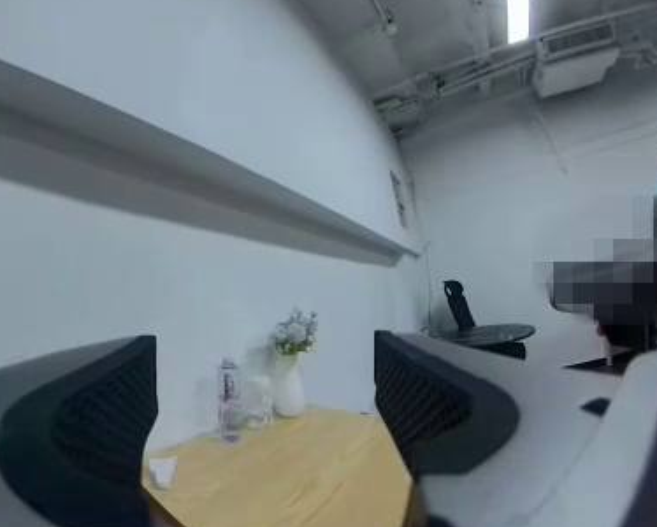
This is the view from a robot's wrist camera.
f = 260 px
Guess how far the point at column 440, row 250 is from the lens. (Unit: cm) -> 307.6cm
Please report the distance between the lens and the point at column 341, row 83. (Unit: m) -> 1.735m
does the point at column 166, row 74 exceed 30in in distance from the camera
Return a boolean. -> false
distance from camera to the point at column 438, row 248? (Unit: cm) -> 308.7cm
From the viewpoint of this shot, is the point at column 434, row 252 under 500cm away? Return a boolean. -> true
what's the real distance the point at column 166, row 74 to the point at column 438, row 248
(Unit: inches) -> 123.0in
